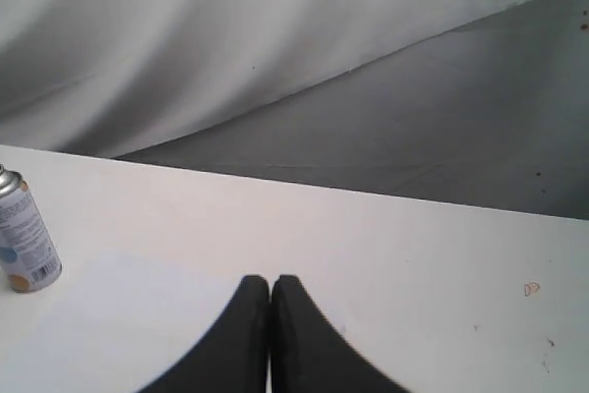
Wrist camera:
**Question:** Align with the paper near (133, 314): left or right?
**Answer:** left

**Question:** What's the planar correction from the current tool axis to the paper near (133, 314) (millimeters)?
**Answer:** 135 to the left, 229 down

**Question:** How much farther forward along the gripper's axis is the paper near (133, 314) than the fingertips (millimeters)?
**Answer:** 359

